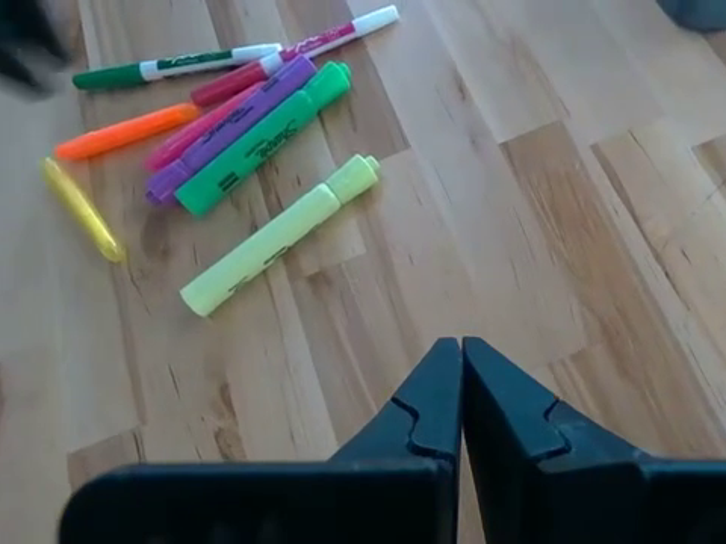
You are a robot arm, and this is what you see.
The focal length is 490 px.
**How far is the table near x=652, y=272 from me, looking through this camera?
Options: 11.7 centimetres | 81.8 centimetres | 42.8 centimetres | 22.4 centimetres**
22.4 centimetres

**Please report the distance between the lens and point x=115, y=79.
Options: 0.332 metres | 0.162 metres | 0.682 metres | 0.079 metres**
0.332 metres

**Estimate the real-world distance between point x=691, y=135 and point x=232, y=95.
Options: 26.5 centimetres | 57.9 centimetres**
26.5 centimetres

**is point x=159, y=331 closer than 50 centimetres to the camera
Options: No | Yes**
Yes

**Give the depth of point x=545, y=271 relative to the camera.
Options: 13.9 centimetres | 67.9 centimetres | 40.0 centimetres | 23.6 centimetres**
23.6 centimetres

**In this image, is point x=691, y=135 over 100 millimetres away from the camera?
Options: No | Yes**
Yes

